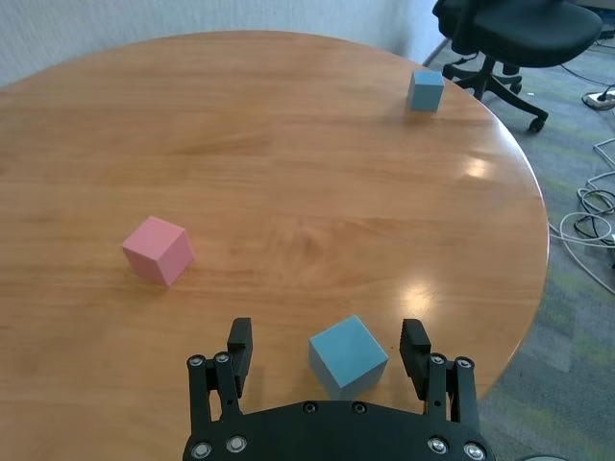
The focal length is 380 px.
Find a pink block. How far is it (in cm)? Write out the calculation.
Pixel: (159, 250)
Endpoints: (135, 229), (183, 271)
Size in the image = √((183 - 135)² + (271 - 229)²) = 64 px
Actual size ≈ 4.2 cm
Depth = focal length × actual size / size in the image = 380 × 4.2 / 64 = 24.9 cm
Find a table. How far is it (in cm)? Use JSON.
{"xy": [289, 144], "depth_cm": 36.7}
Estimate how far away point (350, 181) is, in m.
0.33
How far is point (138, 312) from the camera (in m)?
0.24
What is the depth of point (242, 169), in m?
0.34
